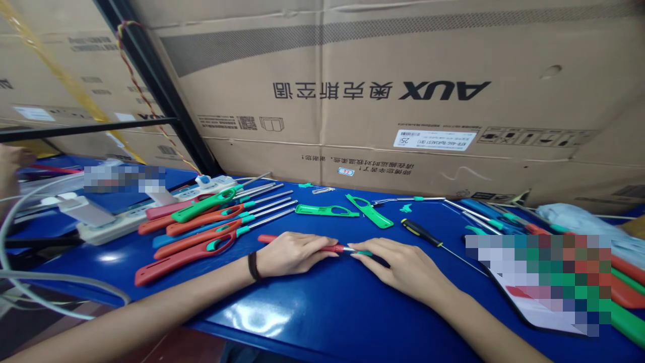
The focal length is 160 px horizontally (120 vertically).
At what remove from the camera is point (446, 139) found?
0.336 meters

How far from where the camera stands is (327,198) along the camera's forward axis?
0.438m

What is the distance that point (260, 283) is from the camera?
0.231 m

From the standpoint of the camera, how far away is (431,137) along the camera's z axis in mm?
336

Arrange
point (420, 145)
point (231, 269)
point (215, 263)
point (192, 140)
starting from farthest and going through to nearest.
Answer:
point (192, 140) > point (420, 145) > point (215, 263) > point (231, 269)

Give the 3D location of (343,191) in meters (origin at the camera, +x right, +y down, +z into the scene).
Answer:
(0.047, 0.039, 0.475)

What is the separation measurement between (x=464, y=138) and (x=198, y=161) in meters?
0.704

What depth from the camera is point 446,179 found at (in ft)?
1.337

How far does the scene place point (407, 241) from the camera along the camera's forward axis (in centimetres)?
31.3

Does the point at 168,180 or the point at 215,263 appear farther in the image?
the point at 168,180

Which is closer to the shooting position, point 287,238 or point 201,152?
point 287,238

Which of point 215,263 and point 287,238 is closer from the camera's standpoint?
point 287,238

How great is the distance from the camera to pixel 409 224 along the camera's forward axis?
13.39 inches

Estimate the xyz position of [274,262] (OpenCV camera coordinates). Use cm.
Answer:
(-7.3, 14.9, 22.4)

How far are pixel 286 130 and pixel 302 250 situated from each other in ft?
1.130

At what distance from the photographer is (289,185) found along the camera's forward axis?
0.501m

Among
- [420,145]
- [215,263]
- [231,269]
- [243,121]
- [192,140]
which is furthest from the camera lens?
[192,140]

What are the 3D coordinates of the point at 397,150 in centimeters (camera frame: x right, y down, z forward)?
(16.0, -9.6, 37.1)

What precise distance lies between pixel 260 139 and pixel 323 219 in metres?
0.317

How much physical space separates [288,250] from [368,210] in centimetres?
23.3

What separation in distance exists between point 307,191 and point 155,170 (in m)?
0.481

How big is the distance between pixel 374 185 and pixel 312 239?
0.962 ft

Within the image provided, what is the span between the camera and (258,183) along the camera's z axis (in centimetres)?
49.9
